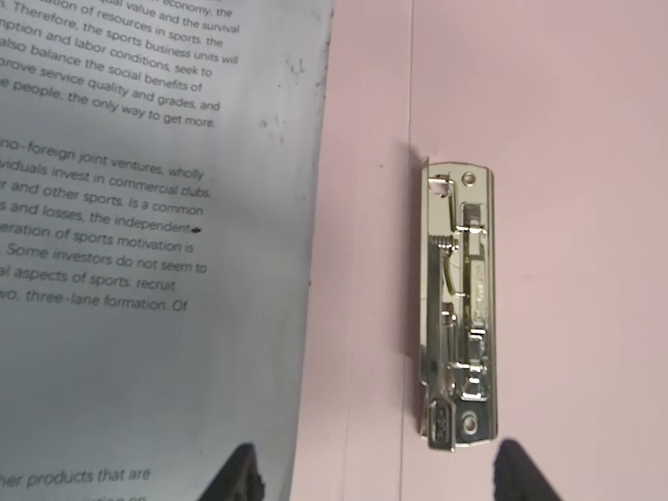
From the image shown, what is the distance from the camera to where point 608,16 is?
21.3cm

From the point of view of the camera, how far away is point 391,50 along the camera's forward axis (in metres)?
0.185

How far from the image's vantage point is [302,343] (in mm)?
158

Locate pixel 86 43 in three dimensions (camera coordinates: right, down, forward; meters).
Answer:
(-0.076, -0.060, 0.146)

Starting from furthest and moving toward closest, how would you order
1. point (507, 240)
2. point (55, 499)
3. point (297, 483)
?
point (507, 240) > point (297, 483) > point (55, 499)

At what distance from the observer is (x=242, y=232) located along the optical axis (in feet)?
0.508

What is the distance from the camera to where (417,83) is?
186mm

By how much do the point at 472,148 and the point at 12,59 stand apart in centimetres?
15.7

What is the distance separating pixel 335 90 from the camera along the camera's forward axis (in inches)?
6.82

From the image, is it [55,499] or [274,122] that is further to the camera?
[274,122]

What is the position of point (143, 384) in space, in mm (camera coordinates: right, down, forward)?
(-53, 34, 140)

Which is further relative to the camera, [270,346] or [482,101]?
[482,101]

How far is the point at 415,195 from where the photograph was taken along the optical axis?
0.581 ft

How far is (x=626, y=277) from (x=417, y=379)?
0.099 metres

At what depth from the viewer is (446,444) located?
0.536 ft

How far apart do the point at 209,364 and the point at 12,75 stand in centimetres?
9.6

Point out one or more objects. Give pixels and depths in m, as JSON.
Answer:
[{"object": "files", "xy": [0, 149], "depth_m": 0.135}]
